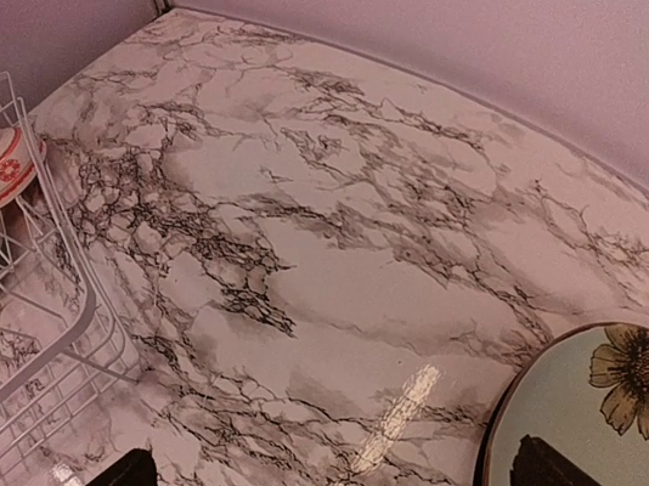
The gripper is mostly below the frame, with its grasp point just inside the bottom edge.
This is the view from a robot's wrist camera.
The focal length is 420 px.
Laterally, the bowl at (1,169) lies away from the gripper tips by 34.1 centimetres to the left.
The approach depth from the fingertips to the bowl at (1,169) is about 28.9 centimetres.
